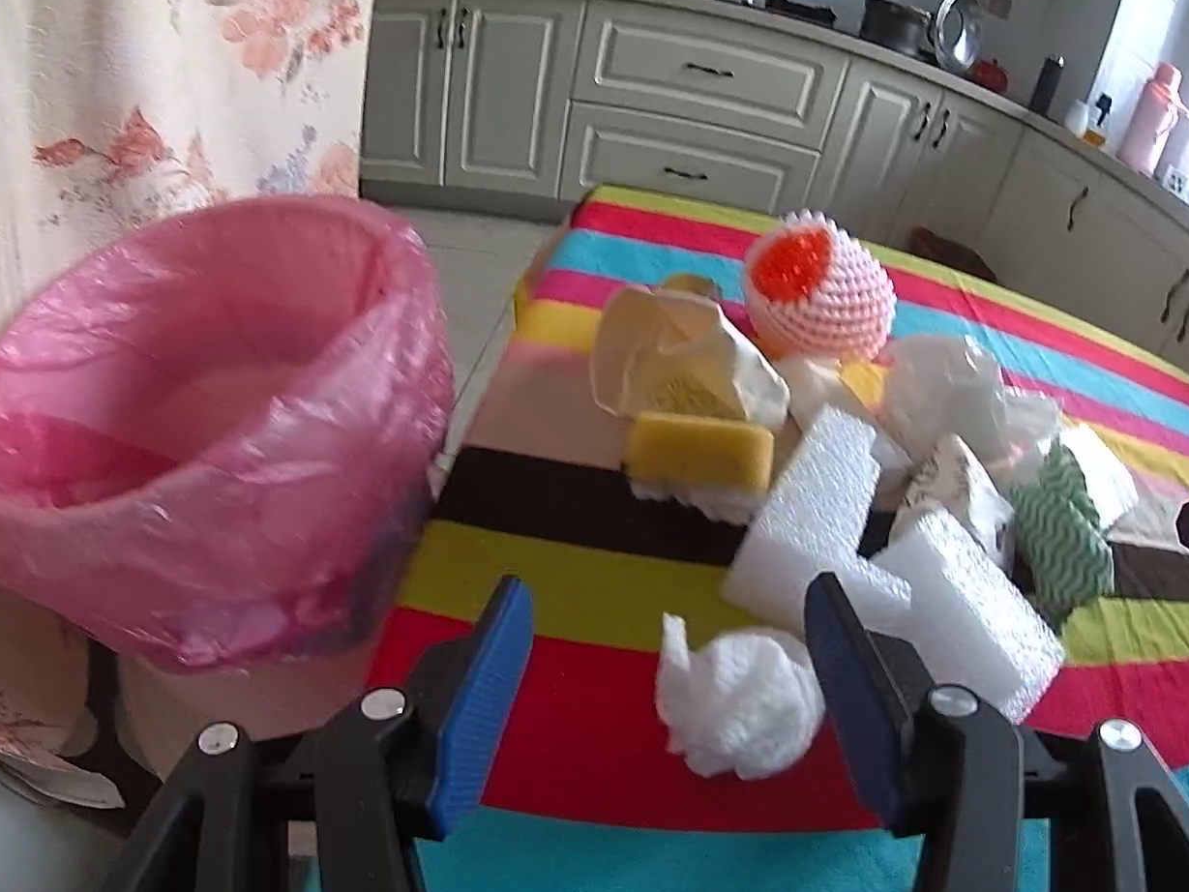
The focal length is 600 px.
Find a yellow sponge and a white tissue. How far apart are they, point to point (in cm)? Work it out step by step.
Yellow sponge: pixel (712, 453), depth ~ 21.1 cm
White tissue: pixel (739, 706), depth ~ 15.0 cm
Offset in the image plane ~ 6.8 cm
Depth offset = 21.1 - 15.0 = 6.1 cm
Straight-line distance = sqrt(offset in the image plane**2 + depth offset**2) = sqrt(6.8**2 + 6.1**2) = 9.1 cm
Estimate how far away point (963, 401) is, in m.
0.276
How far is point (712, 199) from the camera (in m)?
1.685
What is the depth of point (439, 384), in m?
0.263
